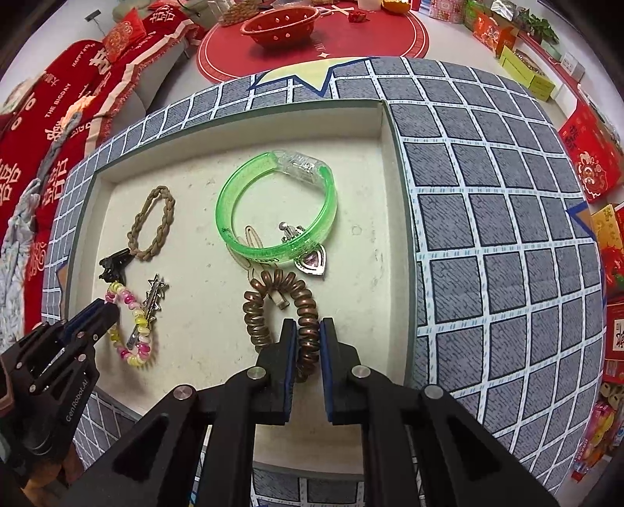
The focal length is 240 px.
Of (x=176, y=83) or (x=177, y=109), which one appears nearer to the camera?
(x=177, y=109)

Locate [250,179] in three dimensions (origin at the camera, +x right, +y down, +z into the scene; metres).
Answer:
(-0.037, -0.059, 0.152)

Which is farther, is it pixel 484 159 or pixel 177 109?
pixel 177 109

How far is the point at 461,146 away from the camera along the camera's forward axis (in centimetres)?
13.5

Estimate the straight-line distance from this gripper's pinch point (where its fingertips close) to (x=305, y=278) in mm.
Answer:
31

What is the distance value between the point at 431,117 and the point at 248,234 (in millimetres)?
166

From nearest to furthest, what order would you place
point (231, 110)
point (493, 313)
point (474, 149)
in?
point (493, 313) → point (474, 149) → point (231, 110)

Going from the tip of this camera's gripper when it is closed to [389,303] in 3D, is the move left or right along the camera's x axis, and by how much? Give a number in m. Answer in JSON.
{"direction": "right", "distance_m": 0.045}

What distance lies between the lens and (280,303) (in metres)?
0.13

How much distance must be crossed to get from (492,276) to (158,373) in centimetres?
24.1

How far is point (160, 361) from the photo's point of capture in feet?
0.47

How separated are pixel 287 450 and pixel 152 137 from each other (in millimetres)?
328

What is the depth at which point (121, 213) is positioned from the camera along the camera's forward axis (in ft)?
0.60

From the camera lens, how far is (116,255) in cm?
15.7

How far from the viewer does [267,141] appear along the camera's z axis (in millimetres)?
157

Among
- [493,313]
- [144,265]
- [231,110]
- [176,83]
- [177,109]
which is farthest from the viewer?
[176,83]

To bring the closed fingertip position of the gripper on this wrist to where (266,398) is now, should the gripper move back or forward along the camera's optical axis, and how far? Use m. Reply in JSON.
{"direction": "back", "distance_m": 0.062}

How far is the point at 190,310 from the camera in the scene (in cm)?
14.6

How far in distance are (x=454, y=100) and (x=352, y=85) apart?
9.3cm

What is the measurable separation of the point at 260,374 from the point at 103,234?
241 millimetres

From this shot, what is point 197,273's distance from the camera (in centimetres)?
15.0

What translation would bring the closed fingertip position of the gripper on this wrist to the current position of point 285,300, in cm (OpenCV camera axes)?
(-1.2, -1.8, 0.3)

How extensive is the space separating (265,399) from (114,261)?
180 millimetres

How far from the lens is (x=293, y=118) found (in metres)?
0.14

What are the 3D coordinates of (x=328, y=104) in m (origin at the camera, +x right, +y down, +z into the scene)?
(0.014, -0.100, 0.124)

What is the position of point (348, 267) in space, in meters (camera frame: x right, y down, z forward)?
(0.024, 0.001, 0.133)

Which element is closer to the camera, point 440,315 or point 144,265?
point 440,315
